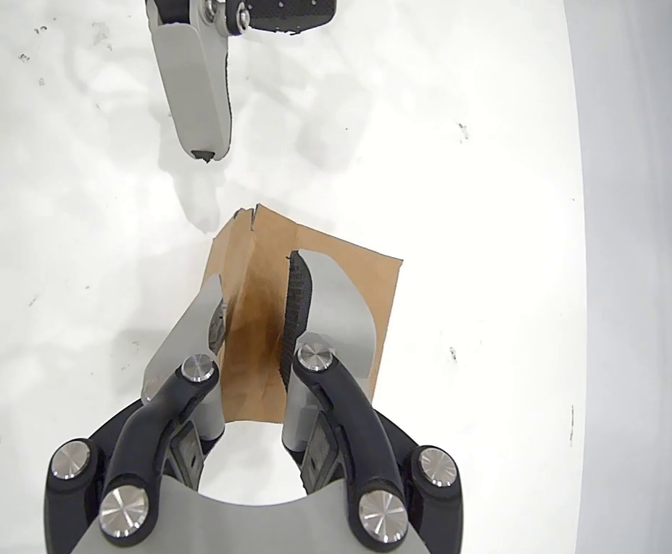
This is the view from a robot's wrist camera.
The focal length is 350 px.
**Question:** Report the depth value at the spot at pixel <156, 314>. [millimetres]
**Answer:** approx. 198 millimetres

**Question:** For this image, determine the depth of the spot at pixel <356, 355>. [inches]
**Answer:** approx. 3.9 inches

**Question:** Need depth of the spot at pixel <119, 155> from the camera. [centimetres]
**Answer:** approx. 19.1 centimetres

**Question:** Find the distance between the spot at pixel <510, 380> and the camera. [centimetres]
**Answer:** approx. 31.3 centimetres

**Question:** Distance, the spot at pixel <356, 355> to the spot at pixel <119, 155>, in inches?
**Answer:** approx. 7.5 inches

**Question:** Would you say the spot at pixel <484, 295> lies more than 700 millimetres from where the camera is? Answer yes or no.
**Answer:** no

